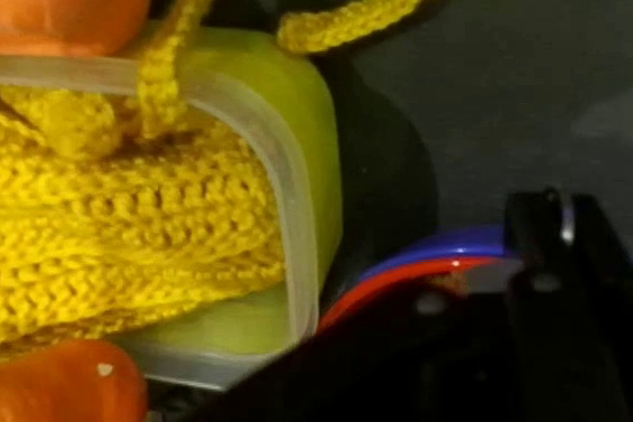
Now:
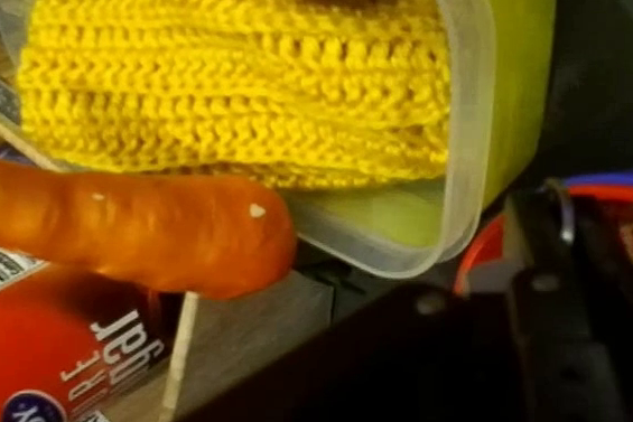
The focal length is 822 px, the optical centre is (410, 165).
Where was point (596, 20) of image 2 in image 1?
[369, 115]
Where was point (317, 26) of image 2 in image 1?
[127, 182]
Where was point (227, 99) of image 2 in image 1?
[37, 265]
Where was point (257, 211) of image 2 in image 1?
[105, 369]
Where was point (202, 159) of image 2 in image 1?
[22, 330]
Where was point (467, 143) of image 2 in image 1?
[299, 258]
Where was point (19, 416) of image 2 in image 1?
out of view
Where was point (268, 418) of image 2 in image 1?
on the gripper
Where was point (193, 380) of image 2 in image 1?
out of view
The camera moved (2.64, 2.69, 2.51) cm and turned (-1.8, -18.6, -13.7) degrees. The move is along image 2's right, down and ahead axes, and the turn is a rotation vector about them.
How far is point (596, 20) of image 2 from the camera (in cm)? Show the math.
In image 1: (369, 115)
Lens distortion: small
Corrected for the turn = (369, 115) rotated by (1.8, 18.6, 13.7) degrees = (656, 111)
Disparity in y = 111 - 20 = 91 px
Pixels from centre = 111 - 165 = -54 px
Depth = (focal length * move down - pixels from centre * move ahead) / disparity = (822 * 2.69 - (-54) * 2.51) / 91 = (2211.18 - (-135.54)) / 91 = 2346.72 / 91 = 25.8 cm
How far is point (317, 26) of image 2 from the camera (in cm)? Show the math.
In image 1: (127, 182)
Lens distortion: small
Corrected for the turn = (127, 182) rotated by (1.8, 18.6, 13.7) degrees = (409, 123)
Disparity in y = 123 - 26 = 97 px
Pixels from centre = 123 - 165 = -42 px
Depth = (focal length * move down - pixels from centre * move ahead) / disparity = (822 * 2.69 - (-42) * 2.51) / 97 = (2211.18 - (-105.42)) / 97 = 2316.6 / 97 = 23.9 cm
